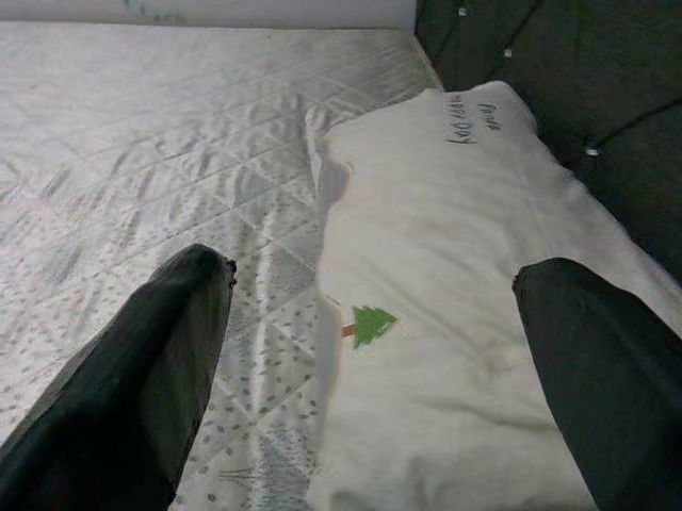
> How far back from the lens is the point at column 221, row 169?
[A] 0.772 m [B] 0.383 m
[A]
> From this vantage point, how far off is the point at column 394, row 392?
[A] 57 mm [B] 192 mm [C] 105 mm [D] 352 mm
[D]
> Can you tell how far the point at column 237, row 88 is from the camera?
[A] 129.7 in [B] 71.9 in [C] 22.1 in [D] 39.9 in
[D]
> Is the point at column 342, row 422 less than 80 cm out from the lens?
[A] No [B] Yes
[B]
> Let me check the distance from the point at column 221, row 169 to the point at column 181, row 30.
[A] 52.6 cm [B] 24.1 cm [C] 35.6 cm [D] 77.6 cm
[D]
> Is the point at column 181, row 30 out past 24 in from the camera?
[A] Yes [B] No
[A]
